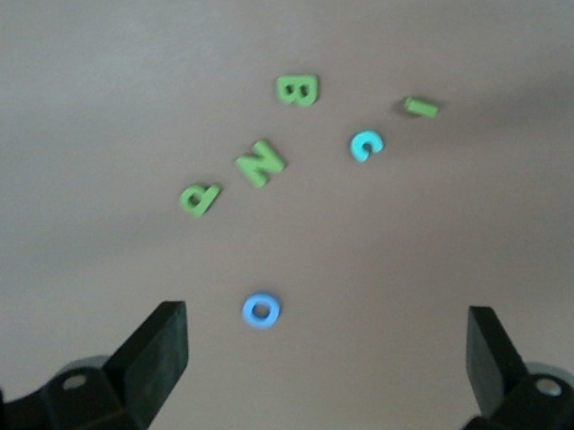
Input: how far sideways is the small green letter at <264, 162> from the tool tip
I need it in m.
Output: 0.071 metres to the left
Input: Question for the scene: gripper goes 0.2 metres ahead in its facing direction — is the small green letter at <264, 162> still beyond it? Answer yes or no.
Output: yes
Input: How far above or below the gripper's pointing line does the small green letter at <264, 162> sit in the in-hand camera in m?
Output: 0.028 metres up
